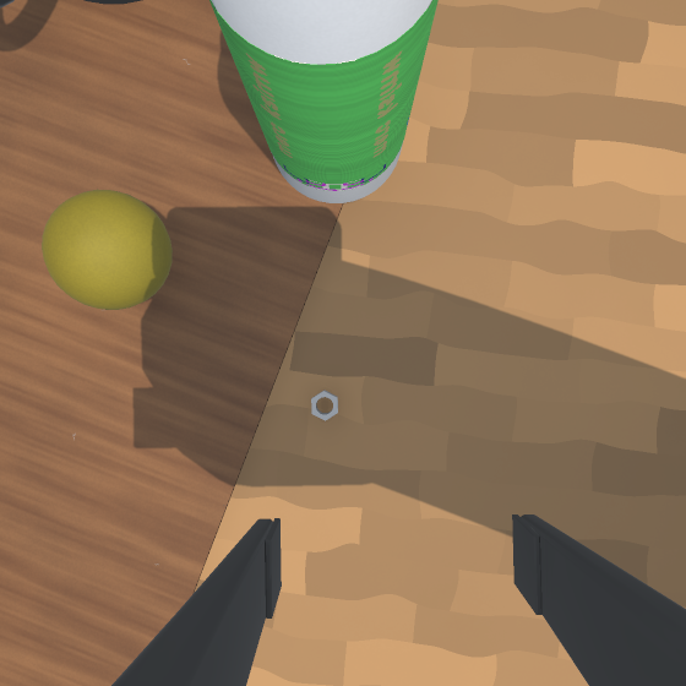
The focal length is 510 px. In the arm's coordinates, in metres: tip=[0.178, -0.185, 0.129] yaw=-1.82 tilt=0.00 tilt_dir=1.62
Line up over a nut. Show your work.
Nut: at (320, 413)
Where the gripper would land: (380, 478)
Error right in the picture: about -0.021 m
Error up in the picture: about 0.026 m
Picture right, in the arm's axes = (cos(yaw), sin(yaw)) = (cos(-1.82), sin(-1.82)) = (-0.247, -0.969)
Picture up, in the arm's axes = (-sin(yaw), cos(yaw)) = (0.969, -0.247)
Move = error right * picture right + error up * picture up = -0.021 * (-0.247, -0.969) + 0.026 * (0.969, -0.247) = (0.030, 0.014) m
Target = tip + move = (0.178, -0.185) + (0.030, 0.014) = (0.208, -0.171) m
Length of the move = sqrt(0.030^2 + 0.014^2) = 0.033 m
Lined up before the move (within 0.02 m)? 0.033 >= 0.02, so no
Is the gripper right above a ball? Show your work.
Ball: at (107, 249)
Where the gripper would land: (380, 478)
Error right in the picture: about -0.083 m
Error up in the picture: about 0.081 m
Picture right, in the arm's axes = (cos(yaw), sin(yaw)) = (cos(-1.82), sin(-1.82)) = (-0.247, -0.969)
Picture up, in the arm's axes = (-sin(yaw), cos(yaw)) = (0.969, -0.247)
Move = error right * picture right + error up * picture up = -0.083 * (-0.247, -0.969) + 0.081 * (0.969, -0.247) = (0.099, 0.060) m
Target = tip + move = (0.178, -0.185) + (0.099, 0.060) = (0.277, -0.125) m
Length of the move = sqrt(0.099^2 + 0.060^2) = 0.116 m
Lined up (within 0.02 m)? 0.116 >= 0.02, so no
